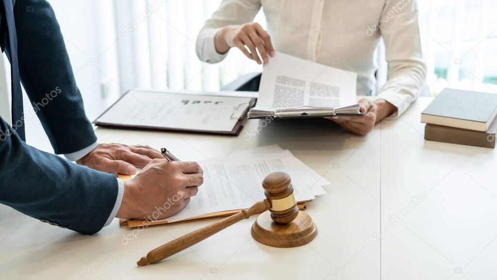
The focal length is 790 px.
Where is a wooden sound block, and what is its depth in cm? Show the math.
Location: (284, 231)
Edges: (251, 231), (317, 231)
Size in pixels = 317 − 251 = 66 px
Physical size ≈ 9.5 cm
Distance = focal length × physical size ÷ size in pixels = 790 × 9.5 ÷ 66 = 113.7 cm
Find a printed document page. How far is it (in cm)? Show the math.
Location: (248, 182)
Edges: (164, 219), (312, 170)
Size in pixels = √((312 − 164)² + (219 − 170)²) = 156 px
Physical size ≈ 25.5 cm
Distance = focal length × physical size ÷ size in pixels = 790 × 25.5 ÷ 156 = 129.1 cm
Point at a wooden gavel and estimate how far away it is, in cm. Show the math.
Location: (262, 228)
Edges: (137, 263), (308, 215)
Size in pixels = √((308 − 137)² + (263 − 215)²) = 178 px
Physical size ≈ 25.4 cm
Distance = focal length × physical size ÷ size in pixels = 790 × 25.4 ÷ 178 = 112.7 cm
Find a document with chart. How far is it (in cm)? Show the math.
Location: (178, 112)
Edges: (104, 112), (247, 111)
Size in pixels = √((247 − 104)² + (112 − 111)²) = 143 px
Physical size ≈ 30.2 cm
Distance = focal length × physical size ÷ size in pixels = 790 × 30.2 ÷ 143 = 166.8 cm
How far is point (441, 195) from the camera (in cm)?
125.7
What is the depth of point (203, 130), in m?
1.55
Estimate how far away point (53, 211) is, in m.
1.12
